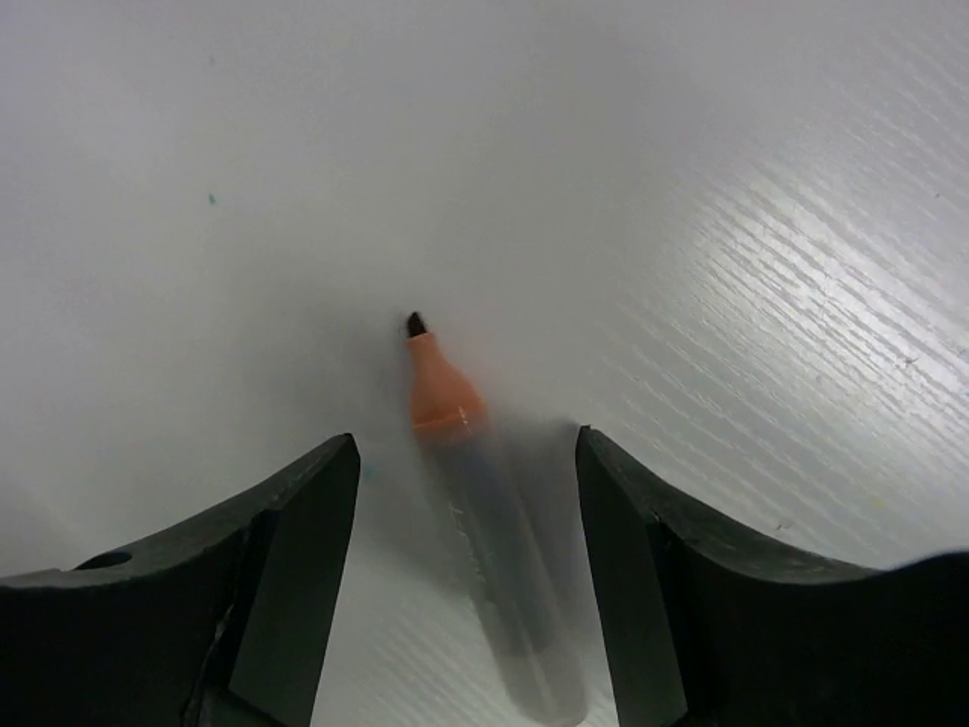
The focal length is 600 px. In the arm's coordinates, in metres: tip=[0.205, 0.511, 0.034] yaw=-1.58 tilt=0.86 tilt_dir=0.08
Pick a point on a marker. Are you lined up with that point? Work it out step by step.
Marker: at (512, 594)
Going straight down, the gripper lands at: (468, 443)
Error right in the picture ≈ 0.011 m
Error up in the picture ≈ -0.039 m
Picture right, in the arm's axes = (cos(yaw), sin(yaw)) = (cos(-1.58), sin(-1.58)) = (-0.009, -1.000)
Picture up, in the arm's axes = (-sin(yaw), cos(yaw)) = (1.000, -0.009)
Move = error right × picture right + error up × picture up = 0.011 × (-0.009, -1.000) + (-0.039) × (1.000, -0.009) = (-0.039, -0.011) m
Target = tip + move = (0.205, 0.511) + (-0.039, -0.011) = (0.166, 0.500) m
Distance to move = √((-0.039)² + (-0.011)²) = 0.041 m
Lined up (within 0.02 m)? 0.041 ≥ 0.02, so no
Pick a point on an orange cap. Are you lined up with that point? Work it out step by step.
Orange cap: at (448, 409)
Going straight down, the gripper lands at: (468, 443)
Error right in the picture ≈ -0.004 m
Error up in the picture ≈ 0.009 m
Picture right, in the arm's axes = (cos(yaw), sin(yaw)) = (cos(-1.58), sin(-1.58)) = (-0.009, -1.000)
Picture up, in the arm's axes = (-sin(yaw), cos(yaw)) = (1.000, -0.009)
Move = error right × picture right + error up × picture up = -0.004 × (-0.009, -1.000) + 0.009 × (1.000, -0.009) = (0.009, 0.004) m
Target = tip + move = (0.205, 0.511) + (0.009, 0.004) = (0.214, 0.515) m
Distance to move = √(0.009² + 0.004²) = 0.010 m
Lined up (within 0.02 m)? 0.010 < 0.02, so yes
